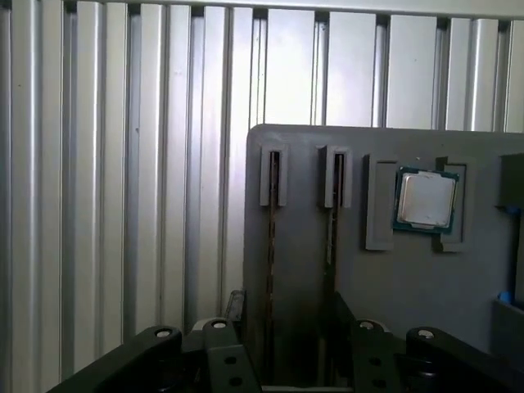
> With the gripper opened to 1.9 cm, will the square silver processor chip fit between the fingers?
No.
> How far away from the viewer does the grey parts tray sit?
That's 20.3 cm.
> what is distance of the square silver processor chip to the camera
Roughly 18.9 cm from the viewpoint.
